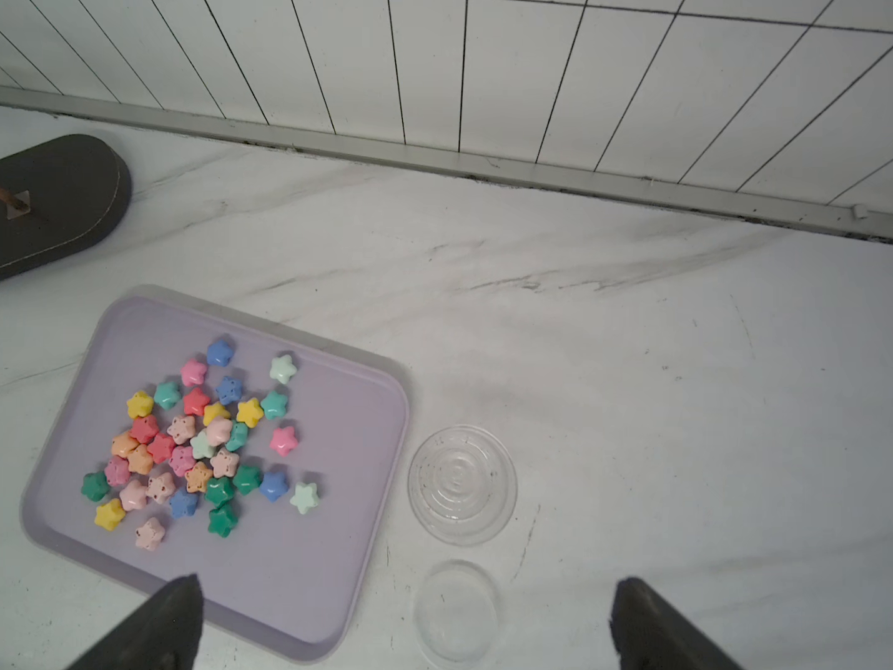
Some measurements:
### Could you work out how far sideways the hand has to go to line up with the jar (millimetres)? Answer in a sentence.
The side offset from the fingertips to the jar works out to 45 mm to the right.

### Fingertips to the lilac tray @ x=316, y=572: how far (millimetres)? Answer in a sentence.
The separation between the fingertips and the lilac tray measures 283 mm.

### Is the fingertip distance to the candies shorter than 800 mm? (Y/N)
Y.

### what's the forward distance to the jar from the fingertips along the gripper's axis
Measure in millimetres. Answer in a sentence.
The along-axis distance from the fingertips to the jar works out to 210 mm.

